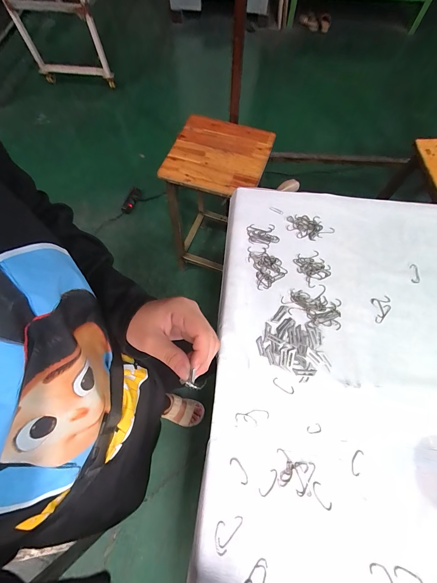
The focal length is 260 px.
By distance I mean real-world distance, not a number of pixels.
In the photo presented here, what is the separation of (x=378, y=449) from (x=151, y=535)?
99.0 centimetres

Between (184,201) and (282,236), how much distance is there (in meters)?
1.221

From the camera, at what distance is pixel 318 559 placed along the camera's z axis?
32.2 centimetres

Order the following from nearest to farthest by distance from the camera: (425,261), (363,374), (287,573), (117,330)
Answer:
(117,330)
(287,573)
(363,374)
(425,261)

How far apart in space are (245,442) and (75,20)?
8.311 feet

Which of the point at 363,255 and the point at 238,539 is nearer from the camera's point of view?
the point at 238,539

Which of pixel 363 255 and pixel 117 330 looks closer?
pixel 117 330

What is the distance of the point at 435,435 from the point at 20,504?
0.503 m

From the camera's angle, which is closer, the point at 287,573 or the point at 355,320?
the point at 287,573

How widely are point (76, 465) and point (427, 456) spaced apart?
45.0 cm

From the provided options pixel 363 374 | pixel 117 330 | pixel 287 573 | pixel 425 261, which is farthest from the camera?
pixel 425 261

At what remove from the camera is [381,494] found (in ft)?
1.143

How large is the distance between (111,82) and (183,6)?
3.136ft

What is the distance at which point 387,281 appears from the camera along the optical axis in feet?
1.543

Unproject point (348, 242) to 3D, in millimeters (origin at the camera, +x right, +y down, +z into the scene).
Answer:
(248, -94, 500)

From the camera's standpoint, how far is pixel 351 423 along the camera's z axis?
38.1cm

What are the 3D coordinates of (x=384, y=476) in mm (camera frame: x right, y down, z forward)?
(227, 253, 357)

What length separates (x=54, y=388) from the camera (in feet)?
0.670

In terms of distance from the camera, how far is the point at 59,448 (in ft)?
0.753

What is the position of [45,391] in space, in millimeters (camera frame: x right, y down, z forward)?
(-133, 77, 201)

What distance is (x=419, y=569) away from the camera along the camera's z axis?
0.320m

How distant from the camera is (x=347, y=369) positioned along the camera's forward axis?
1.348ft

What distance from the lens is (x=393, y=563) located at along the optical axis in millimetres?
322
